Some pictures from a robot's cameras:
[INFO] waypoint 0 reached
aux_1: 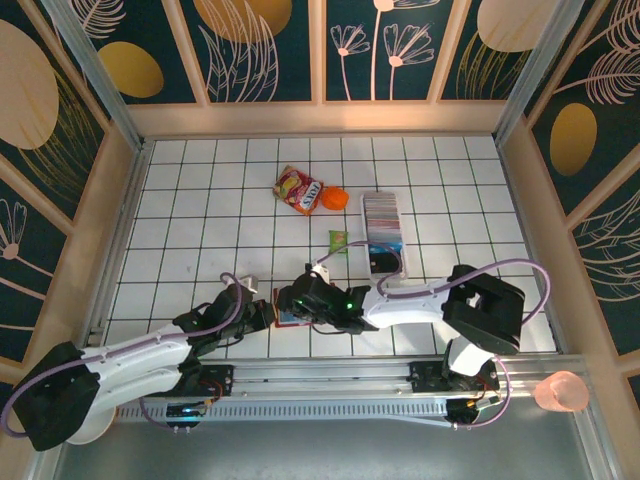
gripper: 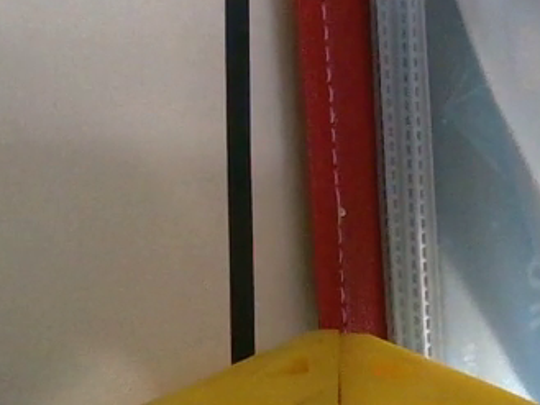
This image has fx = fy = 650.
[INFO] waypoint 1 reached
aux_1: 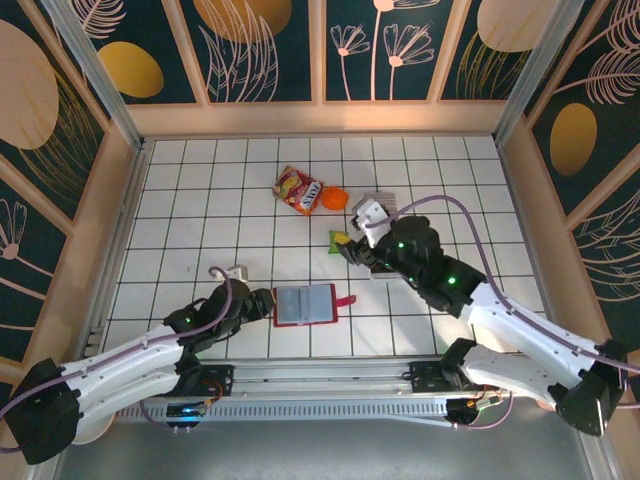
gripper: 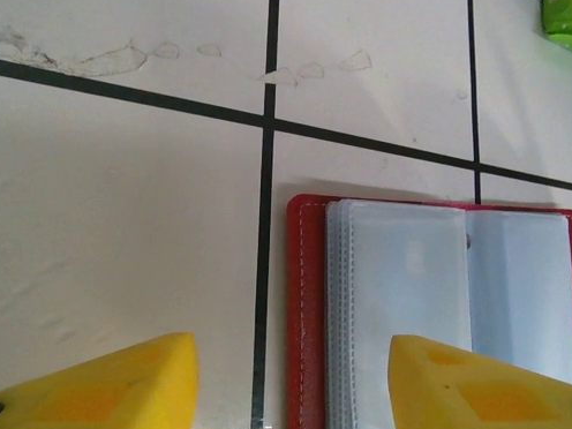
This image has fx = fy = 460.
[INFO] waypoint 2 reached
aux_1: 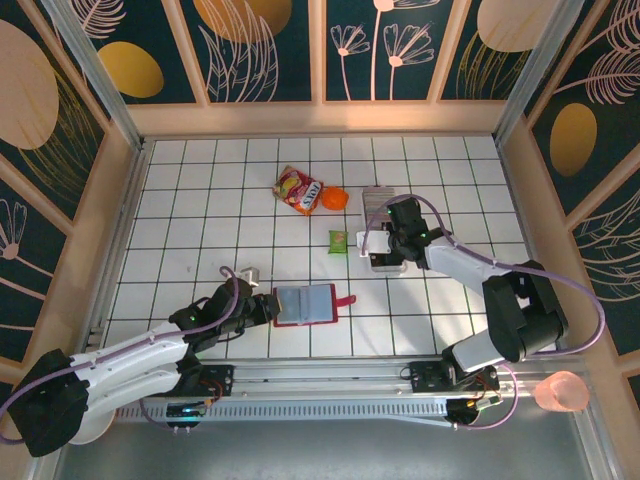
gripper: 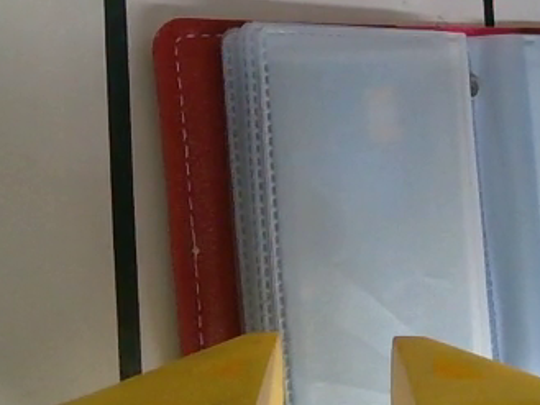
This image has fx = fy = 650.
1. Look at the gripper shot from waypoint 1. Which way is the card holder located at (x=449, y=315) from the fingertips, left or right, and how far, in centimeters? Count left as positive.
-5.3
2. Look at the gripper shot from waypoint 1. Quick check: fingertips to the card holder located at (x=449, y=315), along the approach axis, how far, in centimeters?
5.0
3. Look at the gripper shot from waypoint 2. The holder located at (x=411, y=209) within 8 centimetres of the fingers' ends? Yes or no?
Yes
